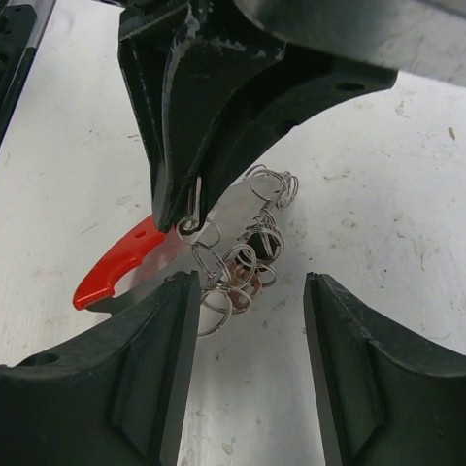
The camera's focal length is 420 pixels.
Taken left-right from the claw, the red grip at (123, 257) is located 6 cm to the left.
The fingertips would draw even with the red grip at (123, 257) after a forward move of 4 cm.
